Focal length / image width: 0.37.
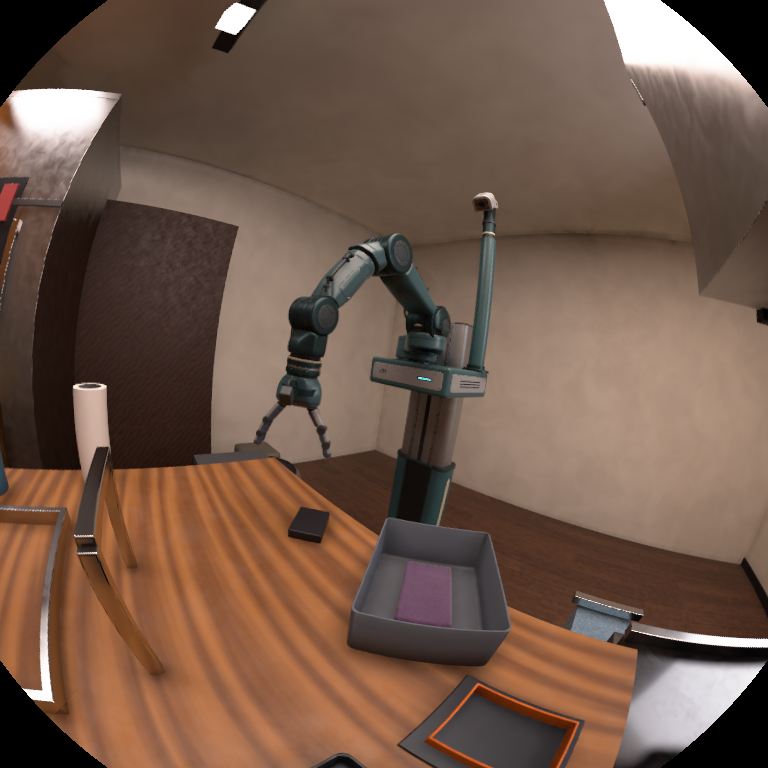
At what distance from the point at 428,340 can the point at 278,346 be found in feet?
7.309

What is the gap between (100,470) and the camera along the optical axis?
18.1cm

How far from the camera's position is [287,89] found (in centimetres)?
95.9

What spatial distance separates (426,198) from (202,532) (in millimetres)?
2796

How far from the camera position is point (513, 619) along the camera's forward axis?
0.956 ft

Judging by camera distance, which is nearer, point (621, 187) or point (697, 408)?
point (621, 187)

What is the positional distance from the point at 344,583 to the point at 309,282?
2.794 m

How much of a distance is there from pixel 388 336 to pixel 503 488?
2.317 meters

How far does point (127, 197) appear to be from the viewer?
124.2 centimetres

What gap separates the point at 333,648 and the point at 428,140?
2.331 meters

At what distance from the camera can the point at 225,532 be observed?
0.417 m

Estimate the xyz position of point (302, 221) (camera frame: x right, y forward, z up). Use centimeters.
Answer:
(-82.7, 249.1, 164.9)

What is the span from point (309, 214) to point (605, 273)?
2970mm

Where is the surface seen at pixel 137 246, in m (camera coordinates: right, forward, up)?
(-1.588, 1.194, 0.886)

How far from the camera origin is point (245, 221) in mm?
2079

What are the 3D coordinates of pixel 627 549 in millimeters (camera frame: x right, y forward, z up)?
(2107, 1522, -1432)

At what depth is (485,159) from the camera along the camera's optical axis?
1500 millimetres

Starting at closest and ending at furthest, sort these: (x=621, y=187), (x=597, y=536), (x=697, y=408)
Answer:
(x=621, y=187), (x=697, y=408), (x=597, y=536)

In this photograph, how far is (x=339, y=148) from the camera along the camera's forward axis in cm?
160.2

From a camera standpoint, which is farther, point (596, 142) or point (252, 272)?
point (252, 272)

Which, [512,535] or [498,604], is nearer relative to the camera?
[498,604]

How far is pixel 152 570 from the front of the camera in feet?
0.850

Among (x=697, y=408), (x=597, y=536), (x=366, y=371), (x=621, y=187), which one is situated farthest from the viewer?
(x=366, y=371)
